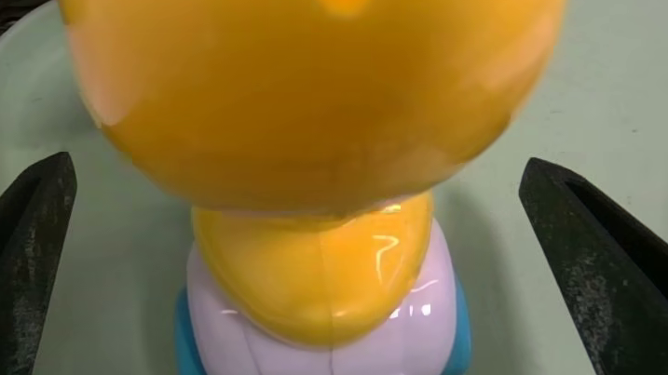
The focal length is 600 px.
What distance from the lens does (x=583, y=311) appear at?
107 millimetres

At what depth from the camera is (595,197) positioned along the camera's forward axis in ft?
0.357

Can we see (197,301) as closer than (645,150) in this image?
Yes

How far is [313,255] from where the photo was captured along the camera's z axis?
9.3 centimetres

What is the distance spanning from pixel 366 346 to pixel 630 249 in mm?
43

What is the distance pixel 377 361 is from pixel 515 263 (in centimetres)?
5.7

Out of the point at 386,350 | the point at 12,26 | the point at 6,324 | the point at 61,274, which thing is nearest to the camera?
the point at 6,324

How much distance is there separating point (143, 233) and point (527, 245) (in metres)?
0.093

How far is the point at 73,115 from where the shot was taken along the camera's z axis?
0.162 m

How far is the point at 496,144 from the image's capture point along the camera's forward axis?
0.530 feet

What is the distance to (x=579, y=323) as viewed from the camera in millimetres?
108

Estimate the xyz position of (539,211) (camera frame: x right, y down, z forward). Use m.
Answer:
(0.039, 0.005, 0.120)

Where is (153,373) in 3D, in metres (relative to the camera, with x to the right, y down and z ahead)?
(-0.041, 0.042, 0.132)

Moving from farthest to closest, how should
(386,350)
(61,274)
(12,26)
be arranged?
(12,26) → (61,274) → (386,350)

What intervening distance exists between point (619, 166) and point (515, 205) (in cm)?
2.8

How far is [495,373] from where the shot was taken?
13.5 centimetres

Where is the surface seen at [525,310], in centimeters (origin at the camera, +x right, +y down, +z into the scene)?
(4.2, 2.8, 14.1)

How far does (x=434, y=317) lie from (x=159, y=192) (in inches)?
3.17

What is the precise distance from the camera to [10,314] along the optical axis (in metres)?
0.081

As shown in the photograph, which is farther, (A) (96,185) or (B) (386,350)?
(A) (96,185)

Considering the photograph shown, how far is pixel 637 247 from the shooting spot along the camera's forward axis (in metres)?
0.099
